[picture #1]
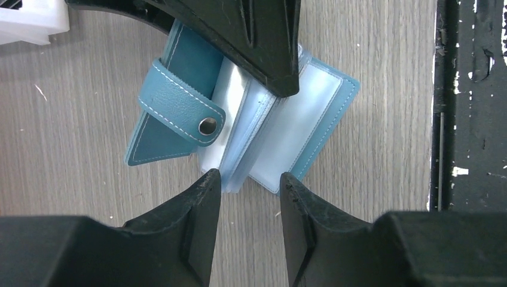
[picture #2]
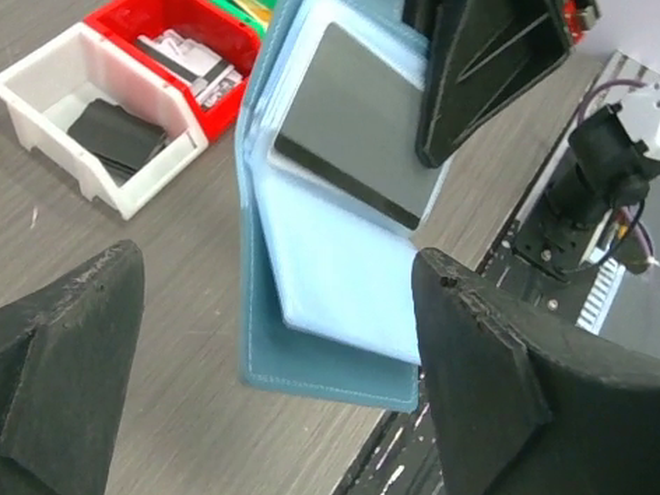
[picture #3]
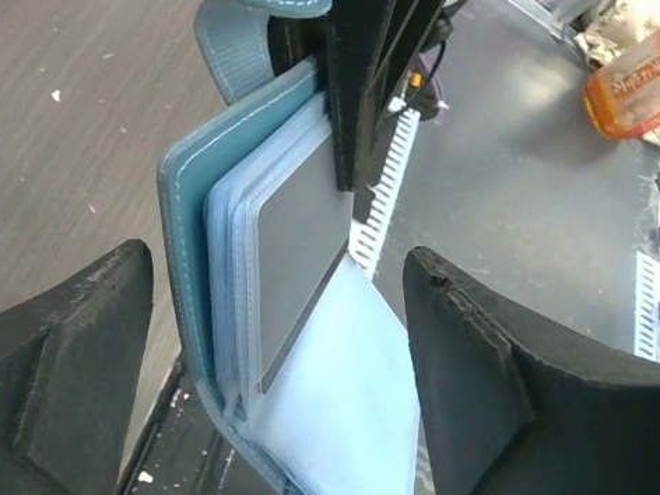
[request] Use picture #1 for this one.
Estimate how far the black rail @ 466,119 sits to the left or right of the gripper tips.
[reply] It comes to 14.0cm to the right.
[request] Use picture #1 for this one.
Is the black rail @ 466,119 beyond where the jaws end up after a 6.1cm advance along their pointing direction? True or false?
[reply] false
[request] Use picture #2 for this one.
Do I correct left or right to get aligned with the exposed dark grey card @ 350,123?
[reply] It's right for the exposed dark grey card @ 350,123.
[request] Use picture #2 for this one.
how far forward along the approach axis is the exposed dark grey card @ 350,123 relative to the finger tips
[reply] That'd be 8.6cm.
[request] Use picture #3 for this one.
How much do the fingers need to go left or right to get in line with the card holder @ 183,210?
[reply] For the card holder @ 183,210: 1.8cm to the left.
